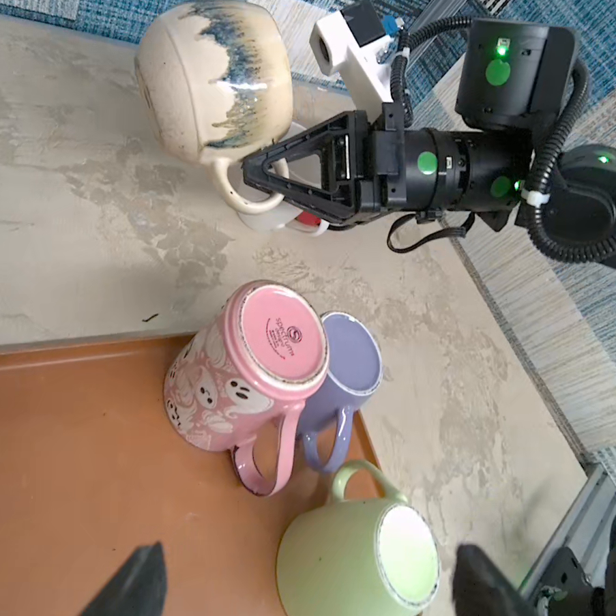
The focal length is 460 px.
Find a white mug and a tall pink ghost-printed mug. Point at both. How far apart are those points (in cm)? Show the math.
White mug: at (210, 57), depth ≈ 27.8 cm
Tall pink ghost-printed mug: at (247, 372), depth ≈ 28.9 cm
Gap across the image ≈ 18.2 cm
Depth gap = 28.9 - 27.8 = 1.1 cm
Distance = √(gap across the image² + depth gap²) = √(18.2² + 1.1²) = 18.2 cm
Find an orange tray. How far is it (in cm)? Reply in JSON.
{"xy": [10, 466], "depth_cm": 29.1}
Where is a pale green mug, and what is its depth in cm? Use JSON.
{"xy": [356, 557], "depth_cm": 29.7}
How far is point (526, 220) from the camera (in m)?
0.305
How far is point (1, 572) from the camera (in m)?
0.264
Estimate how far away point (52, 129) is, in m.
0.441
